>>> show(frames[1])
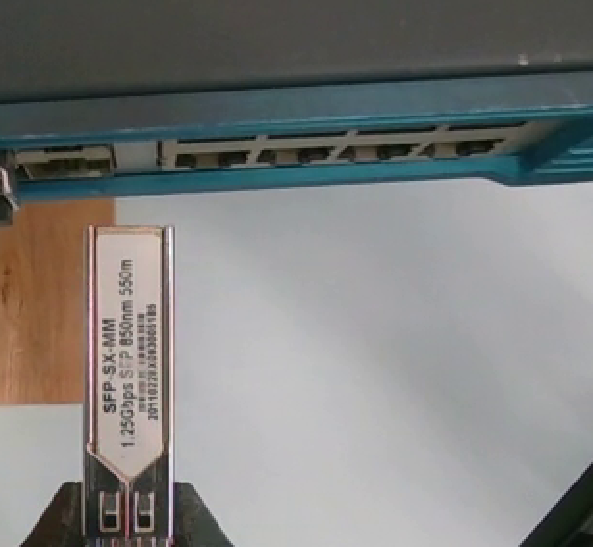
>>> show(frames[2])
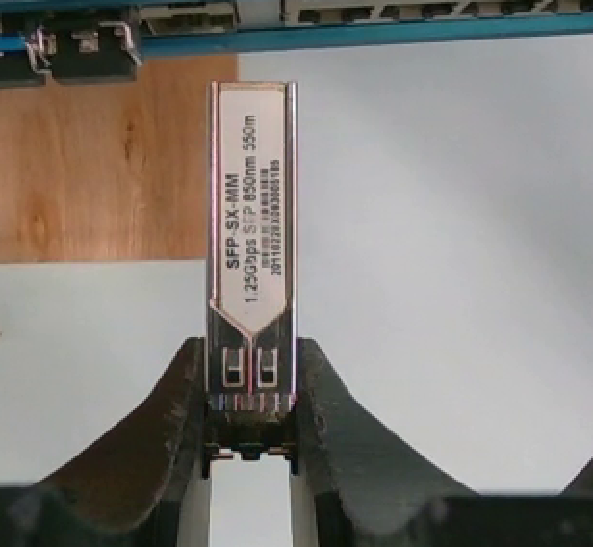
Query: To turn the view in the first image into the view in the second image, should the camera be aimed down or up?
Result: Down.
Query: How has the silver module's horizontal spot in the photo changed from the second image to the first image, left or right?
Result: Left.
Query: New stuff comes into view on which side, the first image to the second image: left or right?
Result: Left.
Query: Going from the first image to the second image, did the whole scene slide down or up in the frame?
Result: Up.
